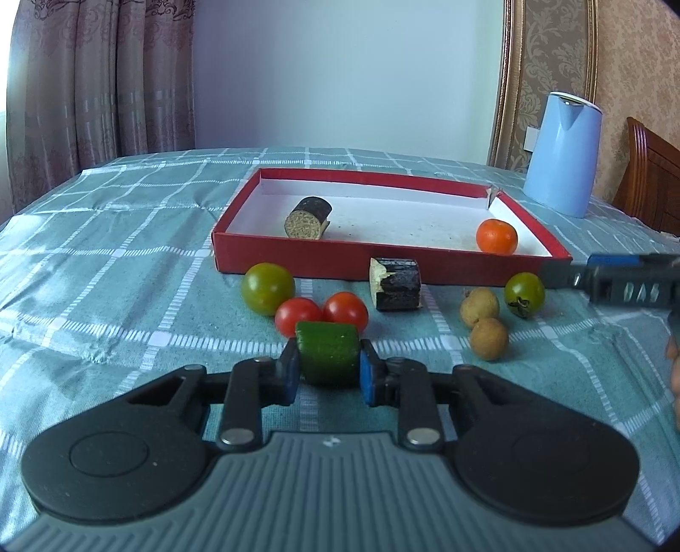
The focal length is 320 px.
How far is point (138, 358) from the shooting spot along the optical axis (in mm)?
151

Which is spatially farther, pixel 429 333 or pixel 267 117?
pixel 267 117

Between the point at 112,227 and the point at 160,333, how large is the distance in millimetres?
199

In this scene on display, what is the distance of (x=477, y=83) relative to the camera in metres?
0.922

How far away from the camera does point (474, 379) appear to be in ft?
0.278

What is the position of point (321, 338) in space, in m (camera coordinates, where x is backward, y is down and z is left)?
(-0.141, 0.031, 0.004)

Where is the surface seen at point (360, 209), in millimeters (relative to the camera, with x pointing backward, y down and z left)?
(-355, -68, -34)

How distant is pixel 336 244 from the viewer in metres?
0.216

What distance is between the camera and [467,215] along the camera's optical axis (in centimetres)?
37.5

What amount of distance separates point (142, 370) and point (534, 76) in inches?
49.34

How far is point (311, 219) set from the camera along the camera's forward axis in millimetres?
259

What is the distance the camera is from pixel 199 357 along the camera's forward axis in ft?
0.525

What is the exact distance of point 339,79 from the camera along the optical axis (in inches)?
40.62

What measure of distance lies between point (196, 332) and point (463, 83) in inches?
46.64

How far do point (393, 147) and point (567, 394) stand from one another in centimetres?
112.8

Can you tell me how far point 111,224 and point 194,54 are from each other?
117.8cm

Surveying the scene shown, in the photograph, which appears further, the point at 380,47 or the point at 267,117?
the point at 267,117

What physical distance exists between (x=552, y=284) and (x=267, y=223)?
0.932 feet

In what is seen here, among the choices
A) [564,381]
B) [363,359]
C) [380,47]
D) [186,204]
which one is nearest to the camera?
[363,359]

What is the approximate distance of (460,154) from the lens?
1.078 metres

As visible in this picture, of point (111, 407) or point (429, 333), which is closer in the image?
point (111, 407)

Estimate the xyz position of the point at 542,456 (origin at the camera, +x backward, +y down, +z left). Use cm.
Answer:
(-4.5, 3.8, -4.3)

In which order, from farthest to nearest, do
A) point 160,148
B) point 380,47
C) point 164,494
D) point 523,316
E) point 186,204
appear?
1. point 160,148
2. point 380,47
3. point 186,204
4. point 523,316
5. point 164,494
